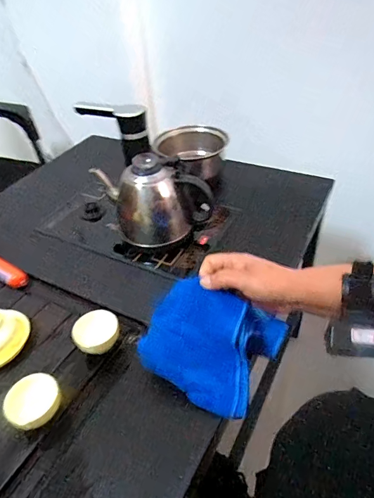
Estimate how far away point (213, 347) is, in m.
0.439
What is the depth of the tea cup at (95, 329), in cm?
51.5
